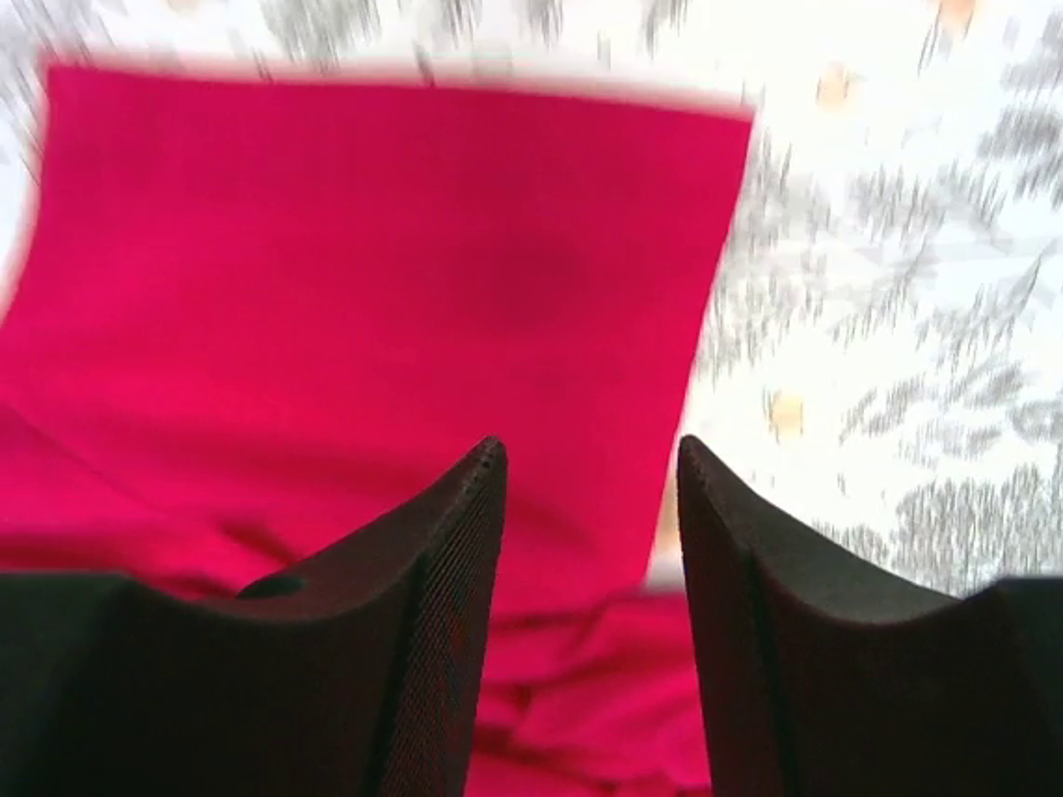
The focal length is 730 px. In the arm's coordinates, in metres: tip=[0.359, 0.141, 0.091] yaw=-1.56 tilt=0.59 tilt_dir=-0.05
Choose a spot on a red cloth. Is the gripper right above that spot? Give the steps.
Red cloth: pixel (295, 289)
Spot straight below the gripper: (584, 349)
Offset right in the image ≈ -0.084 m
Offset up in the image ≈ 0.020 m
Image right, in the arm's axes = (cos(yaw), sin(yaw)) = (cos(-1.56), sin(-1.56)) = (0.011, -1.000)
Image up, in the arm's axes = (-sin(yaw), cos(yaw)) = (1.000, 0.011)
Move = offset right × image right + offset up × image up = -0.084 × (0.011, -1.000) + 0.020 × (1.000, 0.011) = (0.019, 0.084) m
Target = tip + move = (0.359, 0.141) + (0.019, 0.084) = (0.378, 0.225) m
Length of the move = √(0.019² + 0.084²) = 0.086 m
Lined up (within 0.02 m)? 0.086 ≥ 0.02, so no
